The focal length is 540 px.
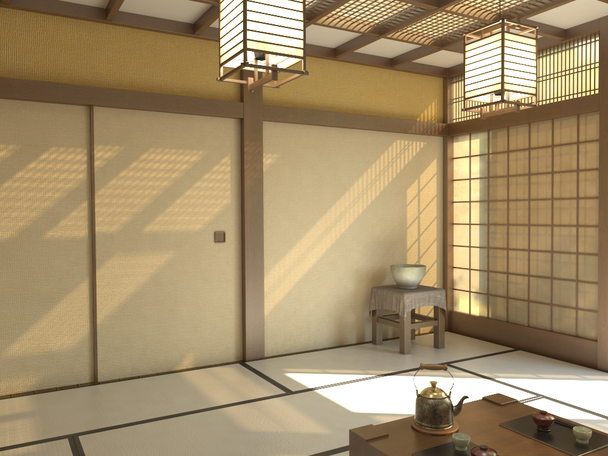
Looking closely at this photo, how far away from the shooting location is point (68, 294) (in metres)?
4.29

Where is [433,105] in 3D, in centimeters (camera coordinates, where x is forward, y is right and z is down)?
(611, 147, -139)

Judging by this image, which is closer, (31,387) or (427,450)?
(427,450)

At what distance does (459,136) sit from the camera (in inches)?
239

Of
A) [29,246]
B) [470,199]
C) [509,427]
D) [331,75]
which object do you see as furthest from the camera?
[470,199]

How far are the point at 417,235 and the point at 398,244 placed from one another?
286mm

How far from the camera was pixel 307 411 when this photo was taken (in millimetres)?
3680

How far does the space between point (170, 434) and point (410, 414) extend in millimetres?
1559

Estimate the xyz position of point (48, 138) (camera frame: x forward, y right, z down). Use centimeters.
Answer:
(420, -198, -70)

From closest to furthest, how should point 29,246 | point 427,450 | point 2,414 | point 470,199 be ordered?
point 427,450 < point 2,414 < point 29,246 < point 470,199

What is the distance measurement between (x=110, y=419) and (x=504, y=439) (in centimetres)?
247

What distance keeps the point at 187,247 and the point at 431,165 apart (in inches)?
117

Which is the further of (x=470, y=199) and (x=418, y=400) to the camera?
(x=470, y=199)

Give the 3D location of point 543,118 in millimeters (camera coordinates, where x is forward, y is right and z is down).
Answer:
(5047, 2243, -1023)

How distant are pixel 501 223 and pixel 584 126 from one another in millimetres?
1259

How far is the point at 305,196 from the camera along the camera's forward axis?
17.4ft

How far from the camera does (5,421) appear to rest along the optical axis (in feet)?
11.6

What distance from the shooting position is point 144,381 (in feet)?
14.3

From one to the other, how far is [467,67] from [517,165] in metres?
3.31

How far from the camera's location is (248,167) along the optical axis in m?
4.92

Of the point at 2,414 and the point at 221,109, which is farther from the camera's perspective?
the point at 221,109

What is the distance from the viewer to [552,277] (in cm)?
509

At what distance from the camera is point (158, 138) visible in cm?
459
